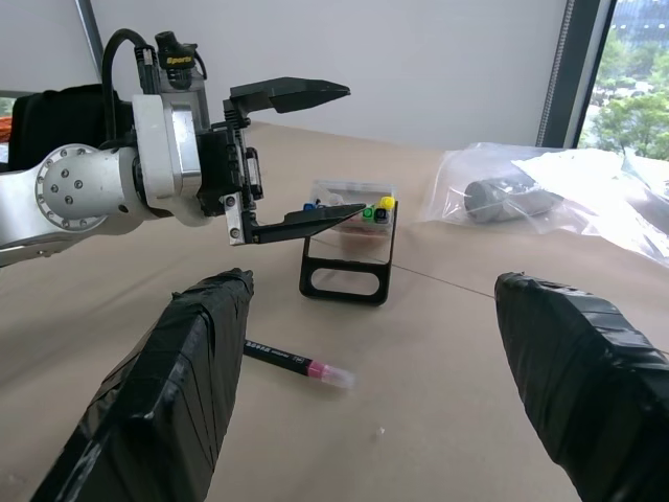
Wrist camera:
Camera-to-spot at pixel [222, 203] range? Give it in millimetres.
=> 258
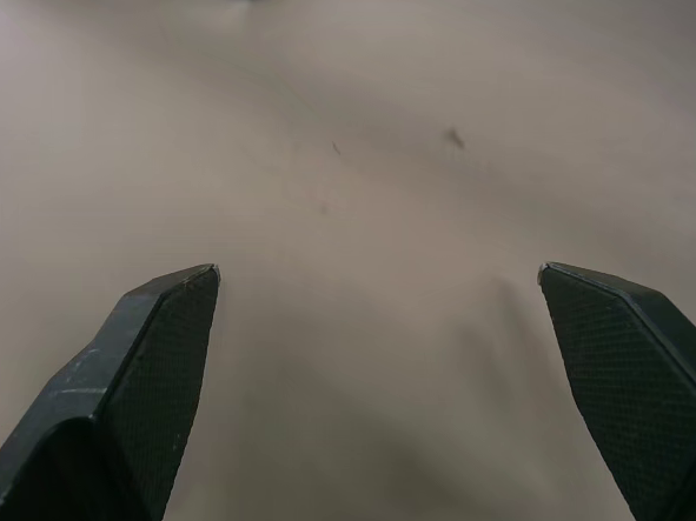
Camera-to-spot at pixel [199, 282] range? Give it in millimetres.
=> 87
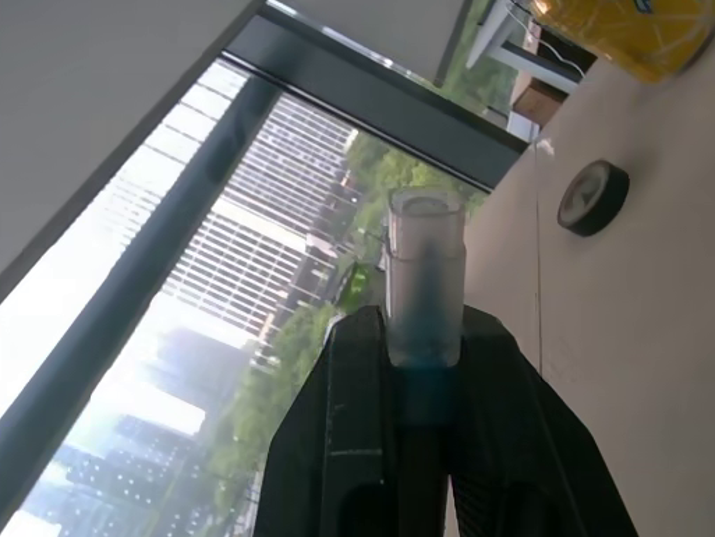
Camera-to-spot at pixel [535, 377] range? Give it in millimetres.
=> 72
